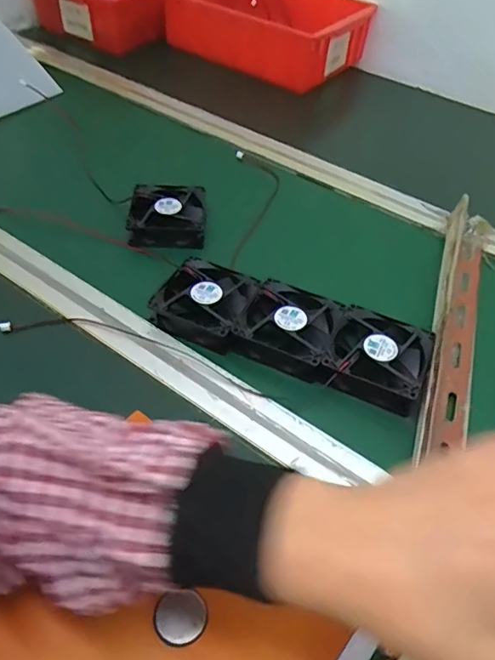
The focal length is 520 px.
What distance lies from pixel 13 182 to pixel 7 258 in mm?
428

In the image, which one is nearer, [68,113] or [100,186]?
[68,113]

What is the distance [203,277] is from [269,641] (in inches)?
11.85

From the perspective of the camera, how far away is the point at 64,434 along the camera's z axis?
0.797 feet

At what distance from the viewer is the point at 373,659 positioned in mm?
286

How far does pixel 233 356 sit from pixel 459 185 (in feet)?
2.10

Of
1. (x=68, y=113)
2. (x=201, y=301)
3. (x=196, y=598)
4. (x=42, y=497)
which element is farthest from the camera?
(x=68, y=113)

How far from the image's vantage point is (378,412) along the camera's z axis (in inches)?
17.72

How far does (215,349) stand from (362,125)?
58.6 centimetres

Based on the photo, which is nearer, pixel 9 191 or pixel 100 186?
pixel 9 191

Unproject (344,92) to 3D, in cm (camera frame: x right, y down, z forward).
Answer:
(15.6, -38.0, 83.9)

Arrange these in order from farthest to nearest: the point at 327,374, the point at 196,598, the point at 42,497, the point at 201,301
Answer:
the point at 201,301 → the point at 327,374 → the point at 196,598 → the point at 42,497

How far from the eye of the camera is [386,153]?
88.8cm

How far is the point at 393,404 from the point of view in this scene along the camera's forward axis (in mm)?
435

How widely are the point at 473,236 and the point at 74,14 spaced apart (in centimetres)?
69.0

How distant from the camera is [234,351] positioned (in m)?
0.45

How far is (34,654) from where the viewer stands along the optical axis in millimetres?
270

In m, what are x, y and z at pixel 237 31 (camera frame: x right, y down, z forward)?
(-0.015, -0.443, 0.779)

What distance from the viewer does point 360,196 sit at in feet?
2.03

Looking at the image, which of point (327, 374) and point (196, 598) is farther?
point (327, 374)

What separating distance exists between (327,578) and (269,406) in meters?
0.22

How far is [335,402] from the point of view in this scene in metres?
0.46

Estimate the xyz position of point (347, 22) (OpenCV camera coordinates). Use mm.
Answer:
(146, -450, 770)
